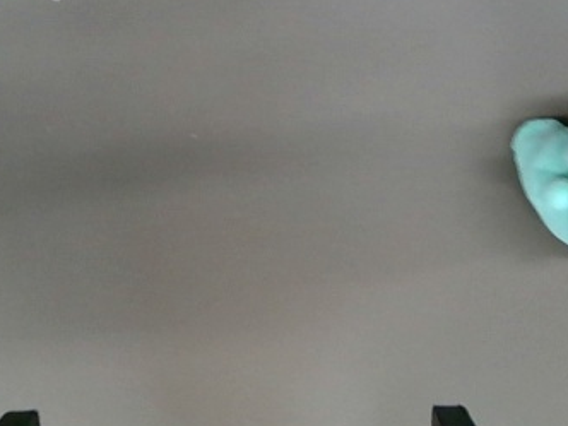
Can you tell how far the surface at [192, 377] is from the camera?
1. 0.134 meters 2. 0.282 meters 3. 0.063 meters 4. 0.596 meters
4. 0.596 meters
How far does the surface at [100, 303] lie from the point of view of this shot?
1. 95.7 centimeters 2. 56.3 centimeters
2. 56.3 centimeters
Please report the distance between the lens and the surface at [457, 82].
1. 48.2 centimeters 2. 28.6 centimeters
1. 48.2 centimeters
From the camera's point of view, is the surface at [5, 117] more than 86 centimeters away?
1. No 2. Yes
1. No
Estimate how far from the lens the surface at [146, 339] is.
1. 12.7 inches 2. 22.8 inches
2. 22.8 inches
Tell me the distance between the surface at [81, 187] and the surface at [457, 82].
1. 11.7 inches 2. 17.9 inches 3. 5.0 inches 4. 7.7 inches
1. 11.7 inches
